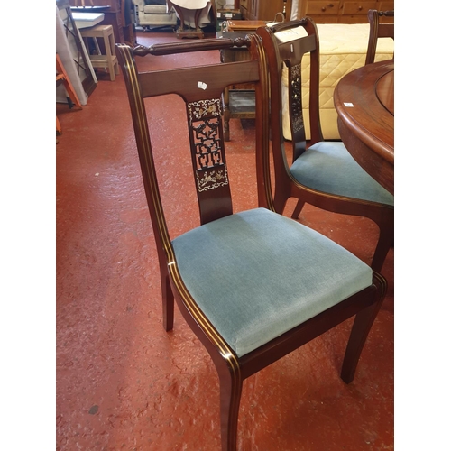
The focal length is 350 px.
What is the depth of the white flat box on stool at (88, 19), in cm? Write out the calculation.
Edge pixels: (72, 17), (104, 17)
Physical size across the line of sight ≈ 33.5 cm
Size in pixels = 104 − 72 = 32 px
Distance from the camera = focal length × physical size / size in pixels = 350 × 33.5 / 32 = 366.4 cm
